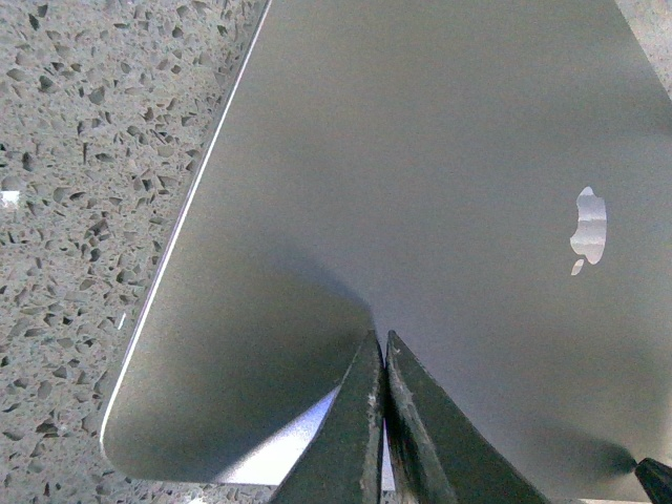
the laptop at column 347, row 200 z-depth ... 10 cm.
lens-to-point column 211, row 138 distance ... 8 cm.
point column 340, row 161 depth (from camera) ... 10 cm.
